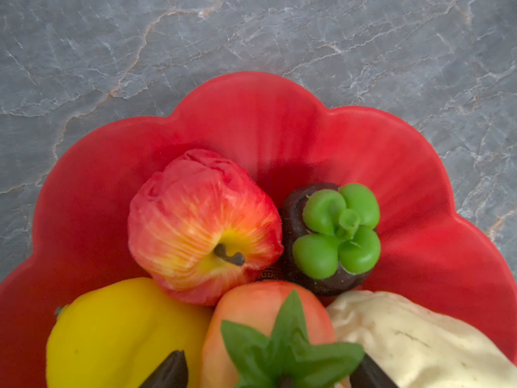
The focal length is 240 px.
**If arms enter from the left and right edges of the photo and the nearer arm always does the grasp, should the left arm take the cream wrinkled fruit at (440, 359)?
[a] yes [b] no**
b

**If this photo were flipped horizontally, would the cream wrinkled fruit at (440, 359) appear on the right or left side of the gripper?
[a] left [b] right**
a

